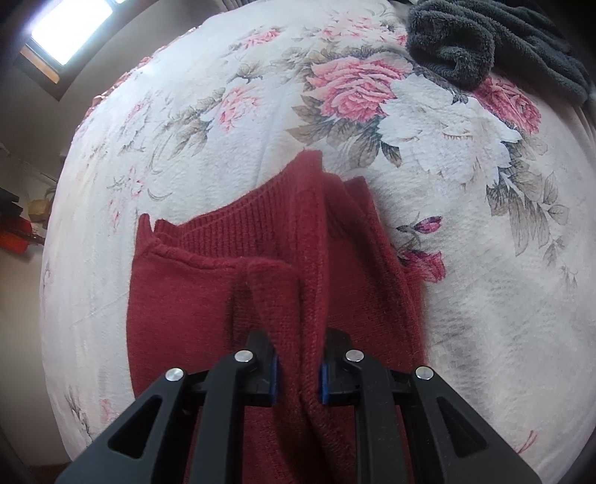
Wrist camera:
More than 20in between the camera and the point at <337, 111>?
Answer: No
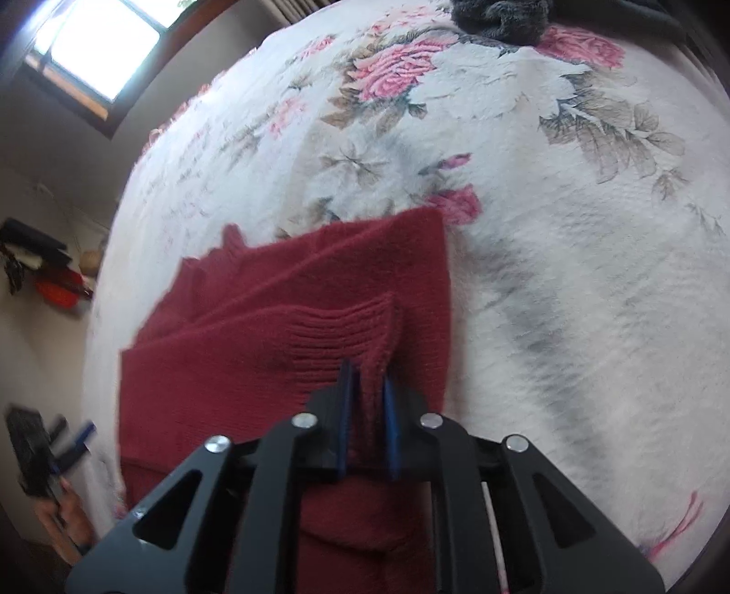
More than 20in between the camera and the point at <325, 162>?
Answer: No
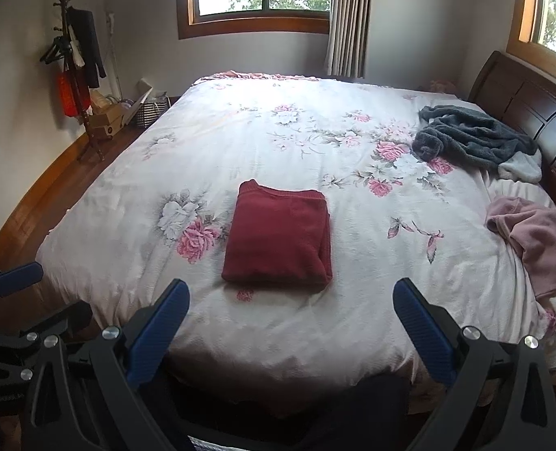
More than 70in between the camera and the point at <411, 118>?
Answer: No
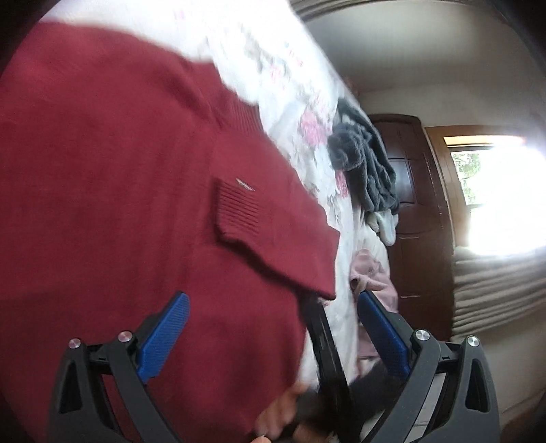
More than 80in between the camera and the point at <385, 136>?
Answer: No
